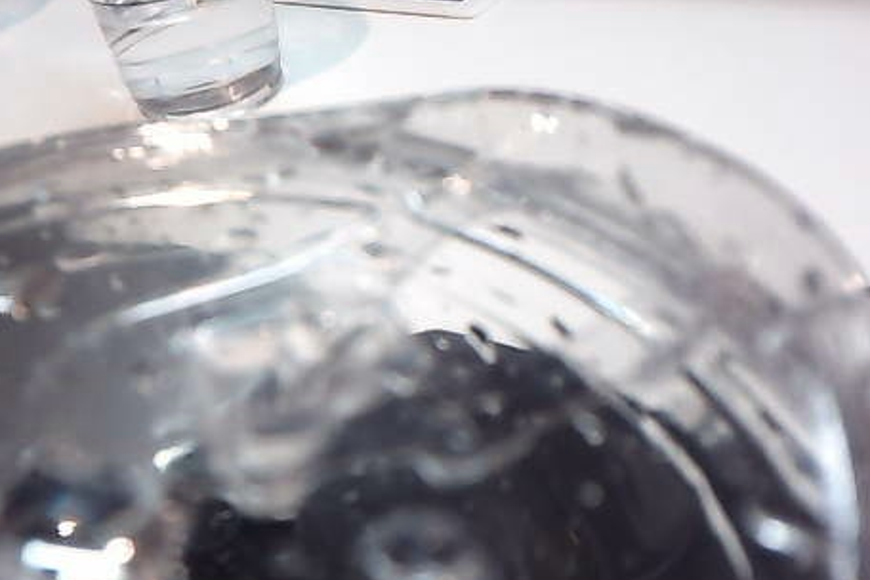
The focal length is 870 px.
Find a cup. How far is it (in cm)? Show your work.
Location: (182, 6)
Edges: (99, 28), (271, 4)
Apparent size = sqrt((271 - 99)**2 + (28 - 4)**2) = 174 px
Real size ~ 6.8 cm
Distance = focal length * real size / apparent size = 870 * 6.8 / 174 = 34.0 cm
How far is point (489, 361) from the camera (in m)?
0.303
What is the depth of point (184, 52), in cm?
33.2
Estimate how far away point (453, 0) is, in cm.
40.4
